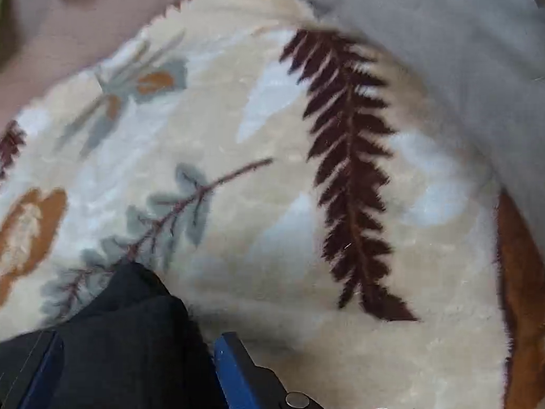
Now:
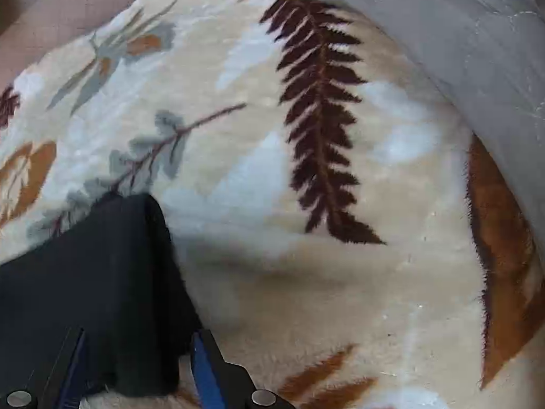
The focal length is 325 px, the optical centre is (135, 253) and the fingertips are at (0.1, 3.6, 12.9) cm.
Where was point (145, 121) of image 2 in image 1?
[164, 175]
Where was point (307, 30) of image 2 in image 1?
[331, 71]
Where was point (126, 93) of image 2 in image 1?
[139, 138]
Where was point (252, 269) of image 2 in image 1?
[283, 346]
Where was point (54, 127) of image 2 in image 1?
[63, 172]
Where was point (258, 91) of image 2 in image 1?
[284, 144]
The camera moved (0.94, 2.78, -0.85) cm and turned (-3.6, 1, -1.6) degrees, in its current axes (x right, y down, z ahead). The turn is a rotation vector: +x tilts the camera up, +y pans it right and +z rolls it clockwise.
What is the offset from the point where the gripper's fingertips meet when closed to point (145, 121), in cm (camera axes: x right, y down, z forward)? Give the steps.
Match in image 1: (164, 175)
Lens distortion: too large to triangulate
Depth: about 21.3 cm
Right of the camera: about 0.7 cm
Down from the camera: about -9.2 cm
Offset = (right, down, depth) - fingertips = (0.7, -9.2, 21.3) - (0.1, 3.6, 12.9) = (0.6, -12.8, 8.4) cm
Would closing now pinch that exact spot? no
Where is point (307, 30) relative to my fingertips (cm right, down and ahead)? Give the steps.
Match in image 1: (331, 71)
Lens distortion: noticeable, but triangulation still works here
Without the rotation = (331, 71) rotated by (3.6, -1, 1.6) degrees = (336, 51)
Disparity in x = 336 - 307 = 29 px
Pixels from centre = 336 - 135 = 201 px
Depth = (focal length * move right - pixels from centre * move ahead) / disparity = (325 * 0.94 - 201 * (-0.85)) / 29 = (305.5 - (-170.85)) / 29 = 476.35 / 29 = 16.4 cm
Right of the camera: about 12.1 cm
Down from the camera: about -15.7 cm
Offset = (right, down, depth) - fingertips = (12.1, -15.7, 16.4) - (0.1, 3.6, 12.9) = (12.0, -19.3, 3.5) cm
Would closing now pinch that exact spot? no
